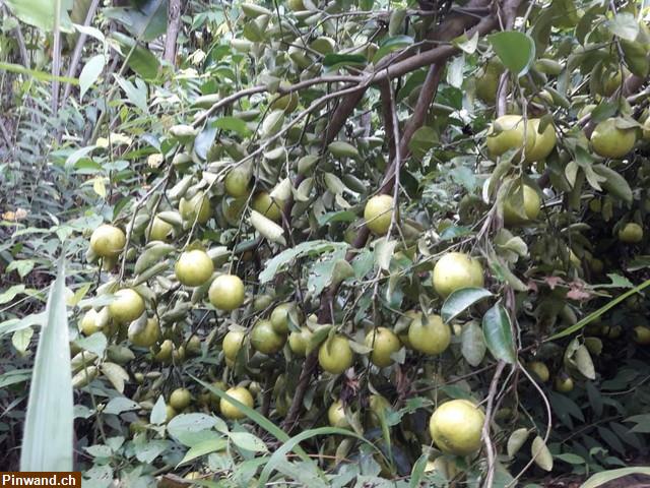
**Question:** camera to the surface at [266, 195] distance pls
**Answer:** Estimated at 61.8 in.

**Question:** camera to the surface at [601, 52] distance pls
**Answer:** Estimated at 58.5 in.

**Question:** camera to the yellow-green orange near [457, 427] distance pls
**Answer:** Estimated at 49.6 in.

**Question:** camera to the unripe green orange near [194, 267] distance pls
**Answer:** Estimated at 57.4 in.

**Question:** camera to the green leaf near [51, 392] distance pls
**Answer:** Estimated at 33.9 in.

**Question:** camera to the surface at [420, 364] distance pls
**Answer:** Estimated at 69.8 in.

